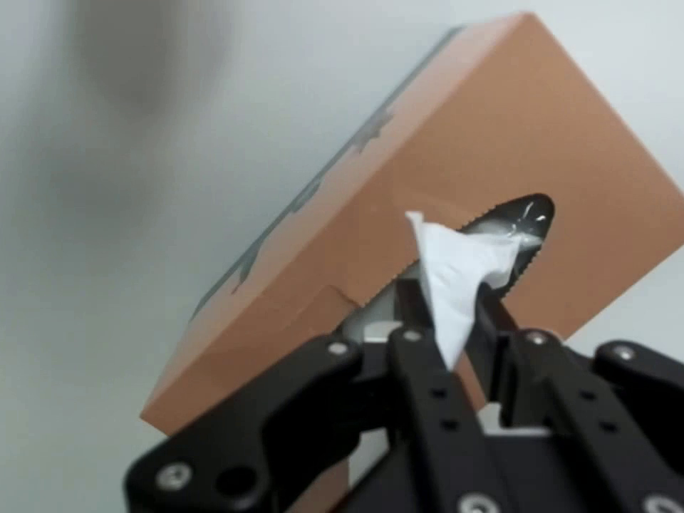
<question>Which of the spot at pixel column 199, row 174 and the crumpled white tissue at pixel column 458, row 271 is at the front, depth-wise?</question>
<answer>crumpled white tissue at pixel column 458, row 271</answer>
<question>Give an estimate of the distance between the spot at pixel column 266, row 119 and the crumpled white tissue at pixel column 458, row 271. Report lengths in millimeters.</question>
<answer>190</answer>
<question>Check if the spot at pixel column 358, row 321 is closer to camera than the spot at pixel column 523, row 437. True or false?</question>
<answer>False.</answer>
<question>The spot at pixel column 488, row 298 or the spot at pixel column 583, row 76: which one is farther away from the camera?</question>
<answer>spot at pixel column 583, row 76</answer>
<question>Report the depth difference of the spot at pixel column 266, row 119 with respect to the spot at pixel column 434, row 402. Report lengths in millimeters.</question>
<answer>215</answer>
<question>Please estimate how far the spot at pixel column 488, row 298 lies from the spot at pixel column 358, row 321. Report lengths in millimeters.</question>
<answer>75</answer>
